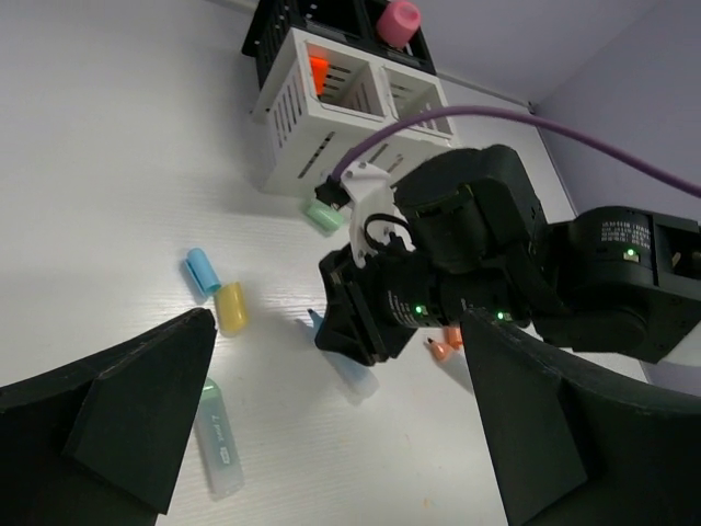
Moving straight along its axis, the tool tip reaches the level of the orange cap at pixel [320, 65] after 34.1 centimeters.
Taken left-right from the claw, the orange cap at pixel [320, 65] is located 2.6 centimeters to the left.
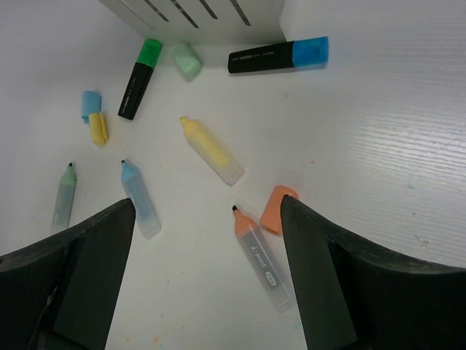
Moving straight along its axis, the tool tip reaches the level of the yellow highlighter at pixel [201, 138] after 15.6 centimeters.
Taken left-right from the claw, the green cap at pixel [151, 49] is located 7.8 centimeters to the left.
